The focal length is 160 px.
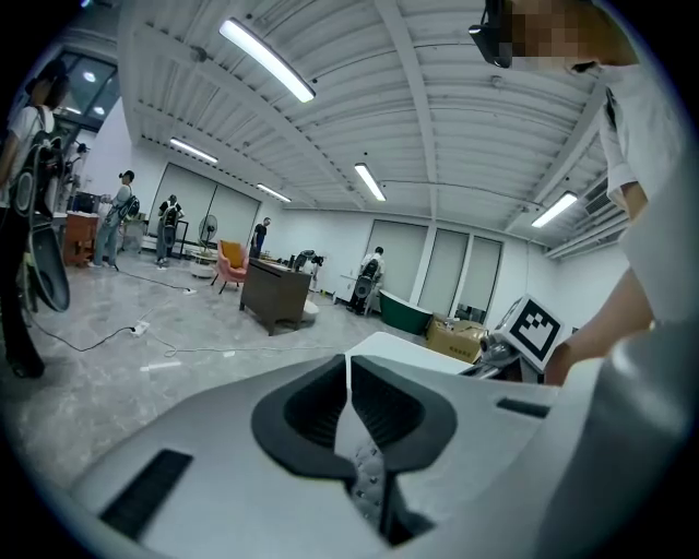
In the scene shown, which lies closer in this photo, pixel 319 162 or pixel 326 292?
pixel 319 162

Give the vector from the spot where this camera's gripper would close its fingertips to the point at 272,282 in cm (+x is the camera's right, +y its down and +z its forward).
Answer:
(-84.2, 3.5, 162.7)

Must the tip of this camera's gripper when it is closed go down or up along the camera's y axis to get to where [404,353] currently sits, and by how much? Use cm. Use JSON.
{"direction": "down", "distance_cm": 42.6}

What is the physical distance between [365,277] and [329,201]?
312.6 centimetres

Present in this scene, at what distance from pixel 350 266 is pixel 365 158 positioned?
9.756ft

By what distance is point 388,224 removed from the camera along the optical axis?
4.570 metres

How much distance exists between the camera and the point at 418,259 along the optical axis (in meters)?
4.122

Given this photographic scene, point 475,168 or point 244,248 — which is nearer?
point 475,168

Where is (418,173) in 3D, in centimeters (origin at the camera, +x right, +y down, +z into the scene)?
(129.5, -183.8, 255.7)

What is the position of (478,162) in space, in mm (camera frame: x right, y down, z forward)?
(1922, -1644, 1725)

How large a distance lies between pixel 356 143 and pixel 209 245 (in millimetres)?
5183

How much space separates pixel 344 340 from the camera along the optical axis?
221.0 centimetres

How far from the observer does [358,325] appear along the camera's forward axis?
3.001 m

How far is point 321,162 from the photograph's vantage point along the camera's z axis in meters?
2.767

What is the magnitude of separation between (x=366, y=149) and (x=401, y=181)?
869mm

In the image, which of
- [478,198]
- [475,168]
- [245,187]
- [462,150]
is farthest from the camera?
[245,187]

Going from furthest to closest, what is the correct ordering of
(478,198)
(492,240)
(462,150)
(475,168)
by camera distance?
(492,240)
(478,198)
(475,168)
(462,150)

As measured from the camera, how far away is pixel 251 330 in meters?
1.679

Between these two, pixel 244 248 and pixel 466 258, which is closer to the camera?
pixel 244 248

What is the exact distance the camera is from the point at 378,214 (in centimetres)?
464.5

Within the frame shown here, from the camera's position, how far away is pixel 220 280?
3079 millimetres

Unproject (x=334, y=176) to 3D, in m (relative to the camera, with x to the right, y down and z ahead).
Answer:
(-0.266, -2.091, 3.184)

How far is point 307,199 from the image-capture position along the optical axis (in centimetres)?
509.0

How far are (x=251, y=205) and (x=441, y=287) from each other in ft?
20.996

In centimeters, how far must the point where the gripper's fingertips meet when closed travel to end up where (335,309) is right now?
373.0

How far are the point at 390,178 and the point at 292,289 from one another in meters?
2.876

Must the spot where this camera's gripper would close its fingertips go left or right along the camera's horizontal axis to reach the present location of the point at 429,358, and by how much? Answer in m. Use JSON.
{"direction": "right", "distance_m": 0.507}
